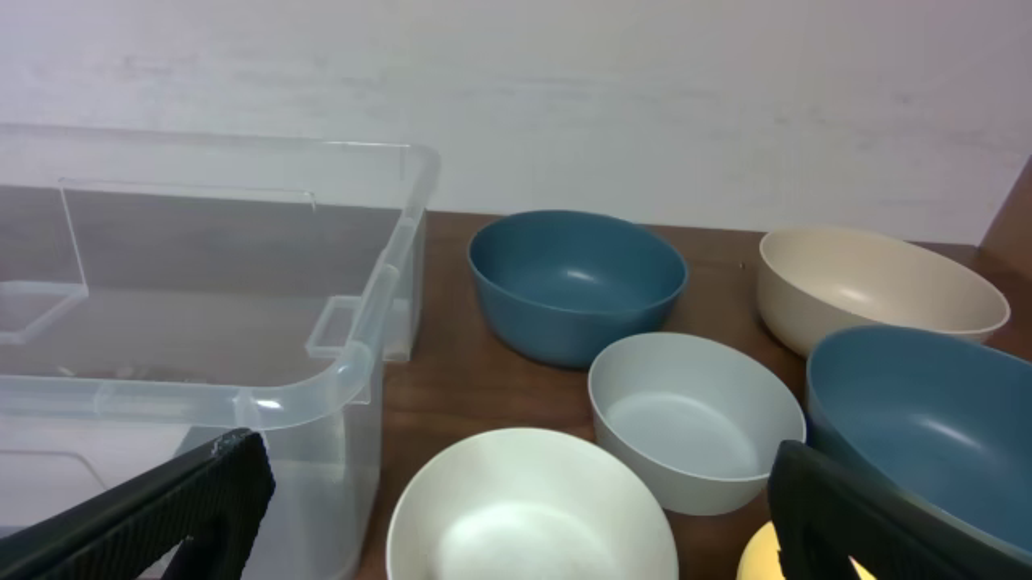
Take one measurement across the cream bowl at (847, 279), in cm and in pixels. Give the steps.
True size ≈ 16.5 cm
Opposite edges: (759, 294), (982, 278)
Size in the image = sqrt((982 - 759)^2 + (294 - 278)^2) = 224 px
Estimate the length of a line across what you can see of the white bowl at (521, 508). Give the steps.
True size ≈ 11.6 cm
Opposite edges: (399, 504), (657, 504)
Size in the image = 657 - 399 = 258 px
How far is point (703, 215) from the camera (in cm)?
59.5
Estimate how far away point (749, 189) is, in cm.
57.8
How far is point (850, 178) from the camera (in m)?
0.566
